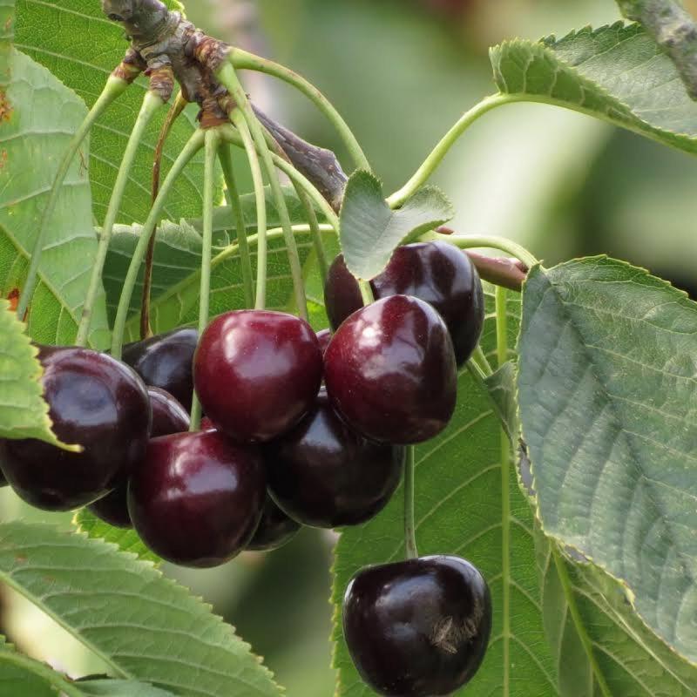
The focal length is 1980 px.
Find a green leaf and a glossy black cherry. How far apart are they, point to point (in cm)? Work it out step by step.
Green leaf: pixel (383, 222), depth ≈ 29.6 cm
Glossy black cherry: pixel (422, 283), depth ≈ 30.9 cm
Gap in the image plane ≈ 1.1 cm
Depth gap = 30.9 - 29.6 = 1.3 cm
Distance = √(gap in the image plane² + depth gap²) = √(1.1² + 1.3²) = 1.7 cm
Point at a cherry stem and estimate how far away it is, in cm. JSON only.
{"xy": [206, 248], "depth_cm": 31.9}
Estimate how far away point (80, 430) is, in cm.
28.8
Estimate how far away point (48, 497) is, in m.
0.294
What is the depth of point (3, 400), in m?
0.273
